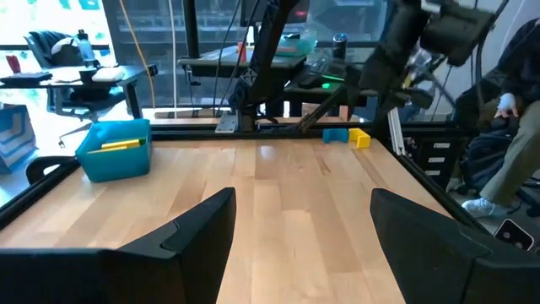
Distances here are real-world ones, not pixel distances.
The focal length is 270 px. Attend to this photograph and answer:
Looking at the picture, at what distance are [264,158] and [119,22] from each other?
329.3 centimetres

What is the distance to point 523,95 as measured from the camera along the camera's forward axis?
160.3 cm

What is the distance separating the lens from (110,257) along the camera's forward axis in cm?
3.9

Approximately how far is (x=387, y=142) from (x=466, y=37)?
376 mm

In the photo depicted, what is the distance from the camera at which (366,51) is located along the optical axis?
344.7 cm

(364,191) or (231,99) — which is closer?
(364,191)

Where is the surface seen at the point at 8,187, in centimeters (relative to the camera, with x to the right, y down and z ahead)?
(-201.7, 25.2, 206.8)

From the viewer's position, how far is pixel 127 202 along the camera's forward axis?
18.79 inches

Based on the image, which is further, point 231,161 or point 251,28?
point 251,28

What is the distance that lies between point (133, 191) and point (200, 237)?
1.644 feet

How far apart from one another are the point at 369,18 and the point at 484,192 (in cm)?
250.9

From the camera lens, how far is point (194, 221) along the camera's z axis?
2.93 inches

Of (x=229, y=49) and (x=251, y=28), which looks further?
(x=229, y=49)

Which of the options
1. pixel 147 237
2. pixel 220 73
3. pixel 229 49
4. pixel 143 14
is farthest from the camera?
pixel 143 14

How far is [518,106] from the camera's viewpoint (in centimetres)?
160.2

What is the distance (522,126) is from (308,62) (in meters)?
1.293

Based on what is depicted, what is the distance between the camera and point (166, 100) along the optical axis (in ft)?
10.645

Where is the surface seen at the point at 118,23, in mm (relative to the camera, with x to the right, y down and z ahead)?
(-1727, -1475, 3030)

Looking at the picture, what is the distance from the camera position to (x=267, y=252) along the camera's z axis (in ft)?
1.233

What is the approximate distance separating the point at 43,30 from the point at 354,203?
10.605 feet

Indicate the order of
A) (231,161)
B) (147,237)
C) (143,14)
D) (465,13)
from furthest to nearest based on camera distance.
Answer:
(143,14)
(231,161)
(465,13)
(147,237)

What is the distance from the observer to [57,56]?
248.8cm

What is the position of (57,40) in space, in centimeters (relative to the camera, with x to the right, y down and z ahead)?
(-201.9, -107.0, 253.9)
